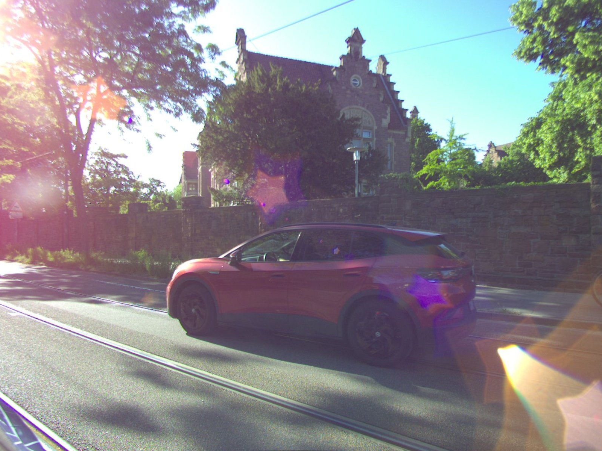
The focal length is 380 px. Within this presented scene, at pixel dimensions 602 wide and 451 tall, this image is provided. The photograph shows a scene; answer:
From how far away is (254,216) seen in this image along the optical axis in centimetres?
1388

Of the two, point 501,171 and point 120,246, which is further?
point 501,171

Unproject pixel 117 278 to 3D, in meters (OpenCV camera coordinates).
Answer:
(-6.18, 1.73, 12.65)

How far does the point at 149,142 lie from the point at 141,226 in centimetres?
444

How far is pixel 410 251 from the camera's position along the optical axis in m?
4.13

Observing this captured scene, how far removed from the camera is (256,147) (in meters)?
18.6

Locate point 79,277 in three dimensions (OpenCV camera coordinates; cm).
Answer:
(-779, 178, 1318)

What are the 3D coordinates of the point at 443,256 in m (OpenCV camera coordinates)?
(1.52, 0.32, 3.99)

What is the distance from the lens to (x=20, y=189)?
3541 cm

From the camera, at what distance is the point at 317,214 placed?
1211 centimetres

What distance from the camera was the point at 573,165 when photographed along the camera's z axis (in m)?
16.0

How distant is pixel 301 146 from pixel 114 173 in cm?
3387

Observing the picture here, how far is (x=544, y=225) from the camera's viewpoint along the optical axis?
27.3 feet

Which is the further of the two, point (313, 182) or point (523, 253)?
point (313, 182)

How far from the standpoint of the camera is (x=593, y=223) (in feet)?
25.6

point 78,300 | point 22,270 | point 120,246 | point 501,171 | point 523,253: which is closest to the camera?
point 523,253

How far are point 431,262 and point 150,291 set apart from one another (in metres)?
8.27

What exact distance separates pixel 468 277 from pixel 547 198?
595 centimetres

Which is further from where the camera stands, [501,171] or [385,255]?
[501,171]

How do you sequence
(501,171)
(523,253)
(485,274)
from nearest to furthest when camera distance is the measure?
1. (485,274)
2. (523,253)
3. (501,171)

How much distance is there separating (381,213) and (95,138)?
12294mm

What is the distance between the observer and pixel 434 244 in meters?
3.95

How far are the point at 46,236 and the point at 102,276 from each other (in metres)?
17.8
